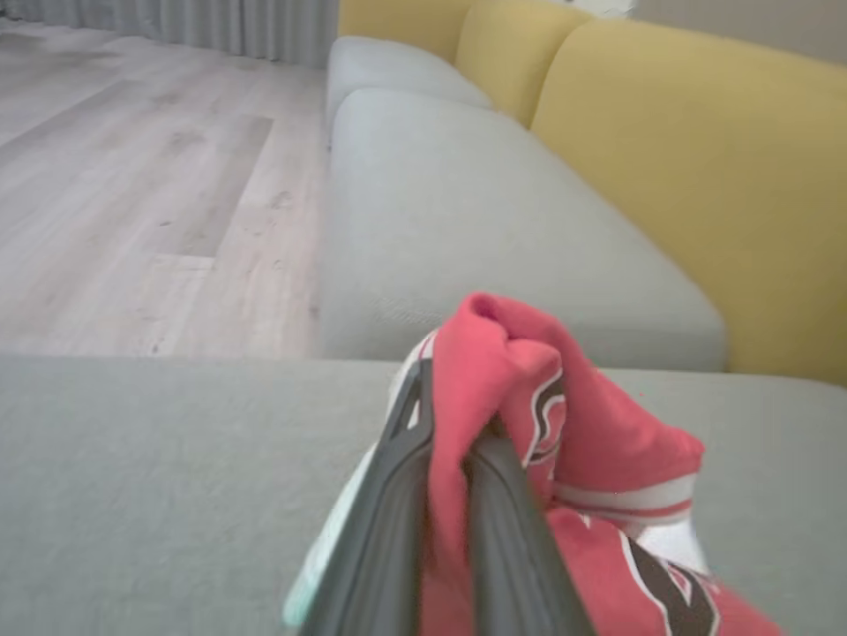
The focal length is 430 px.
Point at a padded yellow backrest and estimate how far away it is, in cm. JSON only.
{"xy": [808, 175], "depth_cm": 56.3}
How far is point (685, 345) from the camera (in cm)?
57.4
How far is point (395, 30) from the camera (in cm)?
219.1
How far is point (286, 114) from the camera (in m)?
2.003
